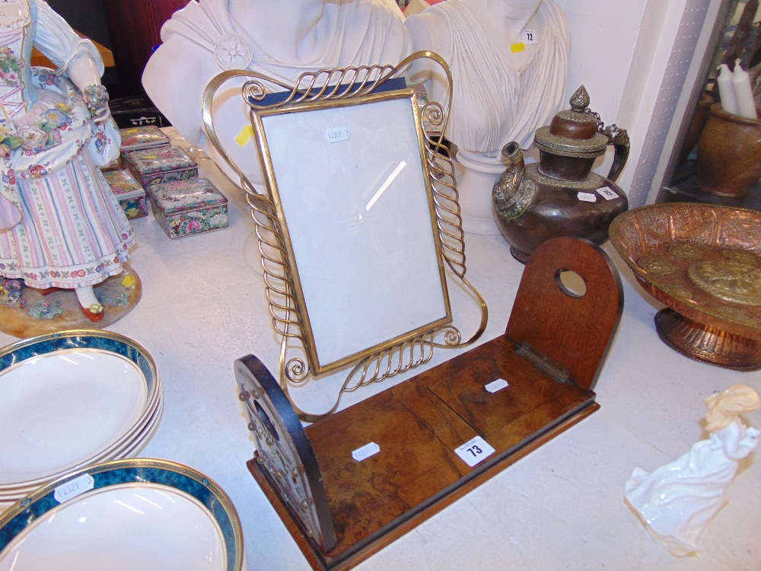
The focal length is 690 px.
How long does the photo frame glass measure from end to end in metres? Leave out the unit. 0.20
Estimate the small hinged ceramic box located at x=189, y=207's real width, not how big it looks in the image. (in metres) Leave out the unit. 0.09
I need the width of the metal ewer with lid located at x=561, y=183. (in metres) Leave out the unit. 0.17
need width of the photo frame glass
(in metres) Leave out the unit. 0.12
Which has the lower depth value, the photo frame glass or the ornate finial lid located at x=573, y=130? photo frame glass
